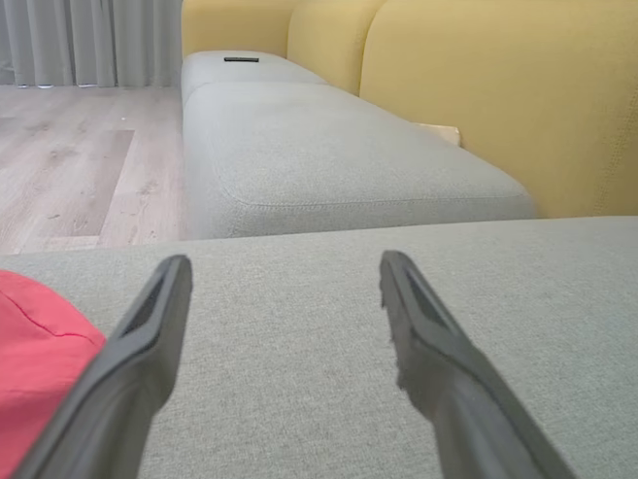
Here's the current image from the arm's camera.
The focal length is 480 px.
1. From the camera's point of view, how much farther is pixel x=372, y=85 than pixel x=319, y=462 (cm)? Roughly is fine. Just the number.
140
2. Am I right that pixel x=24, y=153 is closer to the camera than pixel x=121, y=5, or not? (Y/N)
Y
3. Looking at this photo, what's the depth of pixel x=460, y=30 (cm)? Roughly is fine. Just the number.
113
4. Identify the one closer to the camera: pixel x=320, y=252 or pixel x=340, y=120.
pixel x=320, y=252
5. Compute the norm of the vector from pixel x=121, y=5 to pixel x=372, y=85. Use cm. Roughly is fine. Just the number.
263
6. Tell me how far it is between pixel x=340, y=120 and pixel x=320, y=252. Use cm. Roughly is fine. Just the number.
65
